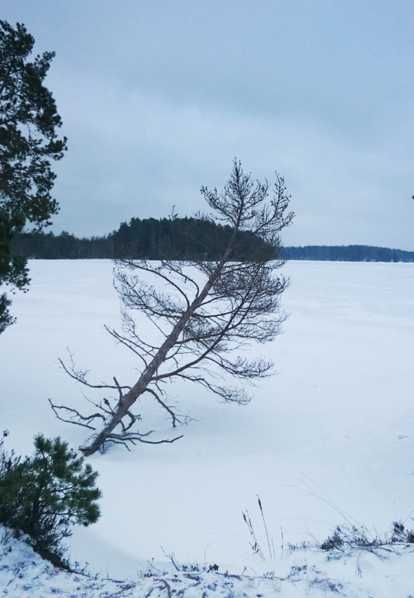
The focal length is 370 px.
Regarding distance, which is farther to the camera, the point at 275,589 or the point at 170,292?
the point at 170,292

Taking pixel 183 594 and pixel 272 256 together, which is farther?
pixel 272 256

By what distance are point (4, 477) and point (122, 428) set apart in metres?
7.58

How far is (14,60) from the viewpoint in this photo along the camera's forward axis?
773cm

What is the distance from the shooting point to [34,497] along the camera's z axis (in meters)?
4.10

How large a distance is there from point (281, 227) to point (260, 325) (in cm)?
290

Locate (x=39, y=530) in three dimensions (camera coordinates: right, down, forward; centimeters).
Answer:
(-183, 255, 422)

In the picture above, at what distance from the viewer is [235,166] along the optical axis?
30.8ft

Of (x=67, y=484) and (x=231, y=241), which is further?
(x=231, y=241)

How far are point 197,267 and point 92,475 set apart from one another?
6.62 meters

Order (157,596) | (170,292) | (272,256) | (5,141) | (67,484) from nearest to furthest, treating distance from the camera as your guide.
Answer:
(157,596) → (67,484) → (5,141) → (272,256) → (170,292)

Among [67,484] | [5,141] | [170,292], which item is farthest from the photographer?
[170,292]

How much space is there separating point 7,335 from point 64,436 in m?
11.0

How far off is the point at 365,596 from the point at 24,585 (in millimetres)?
3117

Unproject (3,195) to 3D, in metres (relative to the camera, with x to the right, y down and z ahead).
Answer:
(-4.33, -2.23, 8.08)

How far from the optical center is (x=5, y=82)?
7756 millimetres

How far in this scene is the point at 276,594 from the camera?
3.39 metres

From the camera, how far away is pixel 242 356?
64.3ft

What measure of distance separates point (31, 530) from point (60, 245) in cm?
7682

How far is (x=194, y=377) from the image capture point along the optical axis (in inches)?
459

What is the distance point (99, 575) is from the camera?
466 centimetres

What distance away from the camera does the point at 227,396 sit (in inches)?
436

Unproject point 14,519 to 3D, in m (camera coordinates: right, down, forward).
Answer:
(-2.10, 2.40, 4.20)
